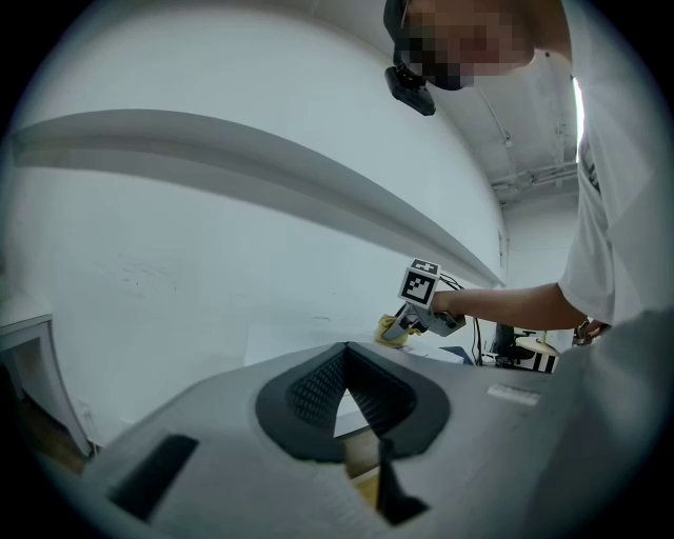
(1) Which object, point <484, 221> or the cloth at <384, 328>, has more distance to the camera? Answer in a sentence.
Solution: Of point <484, 221> and the cloth at <384, 328>, the one farther from the camera is point <484, 221>.
(2) Which object, point <432, 235> or point <466, 181>, has more distance to the camera? Answer in a sentence.
Solution: Of point <432, 235> and point <466, 181>, the one farther from the camera is point <466, 181>.
(3) Which object, point <333, 132> or point <285, 128>, has more distance to the camera? Answer in a sentence.
Solution: Of point <333, 132> and point <285, 128>, the one farther from the camera is point <333, 132>.
(4) Report the depth value at point <198, 336>. I need it in cm. Answer in a sentence.
Solution: The estimated depth of point <198, 336> from the camera is 37.5 cm.
